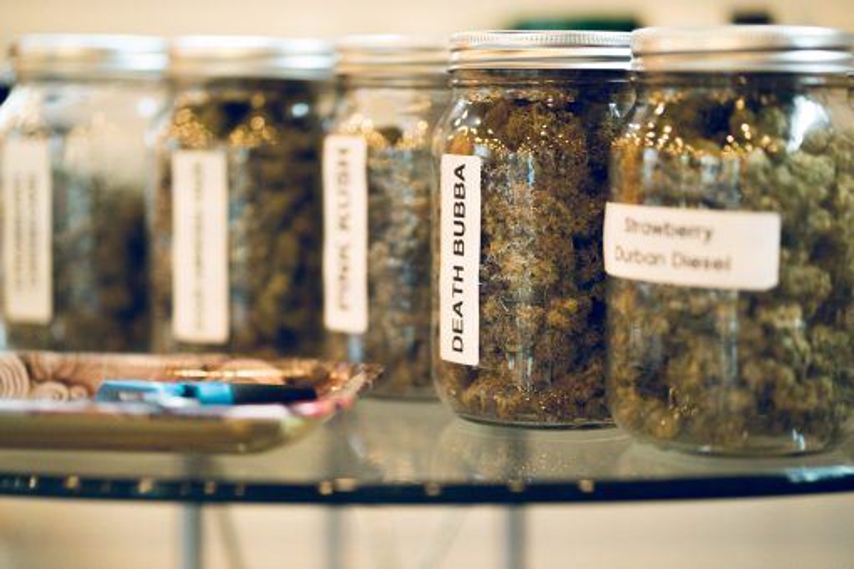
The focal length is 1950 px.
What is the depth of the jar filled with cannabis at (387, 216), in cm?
97.9
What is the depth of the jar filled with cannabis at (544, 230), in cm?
87.8
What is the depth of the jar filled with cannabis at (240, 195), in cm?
102.9
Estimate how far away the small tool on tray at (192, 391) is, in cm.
86.0
